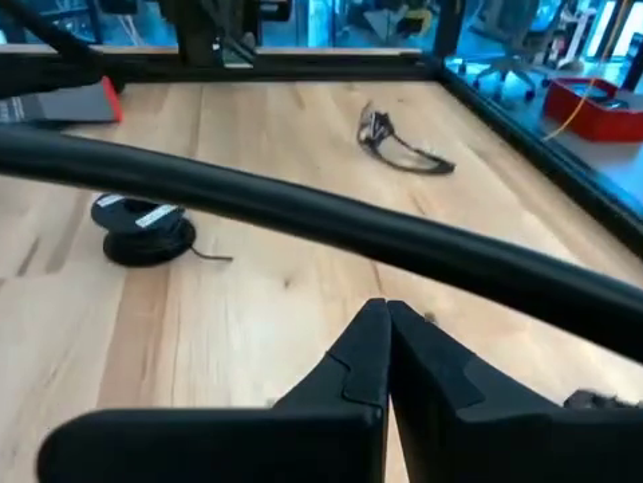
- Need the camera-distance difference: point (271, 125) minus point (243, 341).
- 0.253m
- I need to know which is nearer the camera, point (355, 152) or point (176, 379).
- point (176, 379)
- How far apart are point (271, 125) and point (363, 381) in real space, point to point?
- 0.487m
